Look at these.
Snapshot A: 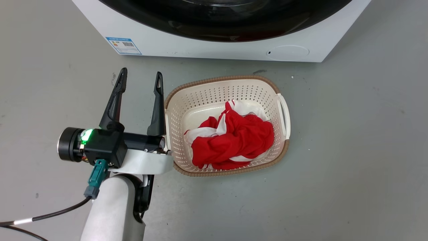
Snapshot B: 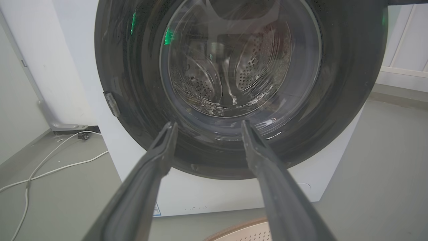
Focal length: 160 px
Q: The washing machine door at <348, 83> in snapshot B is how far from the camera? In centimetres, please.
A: 30.3 centimeters.
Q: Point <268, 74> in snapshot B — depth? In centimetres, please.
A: 38.6 centimeters.
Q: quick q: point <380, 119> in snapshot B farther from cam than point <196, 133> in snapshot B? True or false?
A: True.
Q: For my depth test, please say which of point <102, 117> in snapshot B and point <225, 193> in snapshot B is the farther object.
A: Point <225, 193> in snapshot B.
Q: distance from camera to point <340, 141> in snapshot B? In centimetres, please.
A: 42.3 centimeters.
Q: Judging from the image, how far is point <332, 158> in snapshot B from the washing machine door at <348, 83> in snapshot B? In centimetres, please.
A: 24.8 centimeters.
